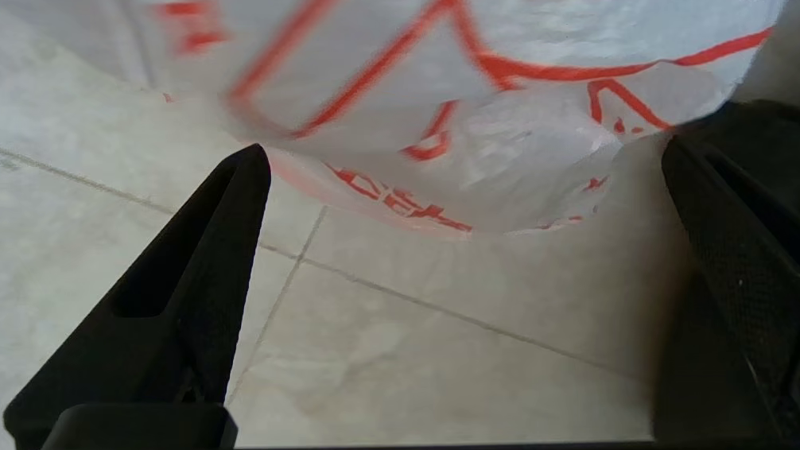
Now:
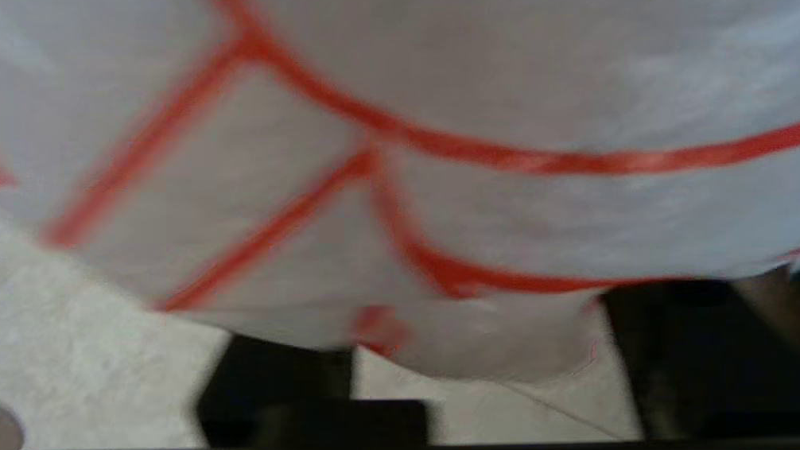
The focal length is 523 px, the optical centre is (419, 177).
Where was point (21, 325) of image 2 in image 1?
out of view
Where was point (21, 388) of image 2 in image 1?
out of view
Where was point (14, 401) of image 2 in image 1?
out of view
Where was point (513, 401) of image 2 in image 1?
[466, 329]
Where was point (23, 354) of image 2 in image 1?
out of view
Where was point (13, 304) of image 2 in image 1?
out of view
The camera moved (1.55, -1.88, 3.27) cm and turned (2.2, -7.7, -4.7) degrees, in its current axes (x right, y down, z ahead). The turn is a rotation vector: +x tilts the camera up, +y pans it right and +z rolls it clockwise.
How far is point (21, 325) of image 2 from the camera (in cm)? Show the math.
Same point in image 1: out of view, so can't triangulate
Estimated depth ~ 37.6 cm
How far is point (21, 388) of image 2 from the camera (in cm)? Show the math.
Same point in image 1: out of view, so can't triangulate
Estimated depth ~ 39.0 cm
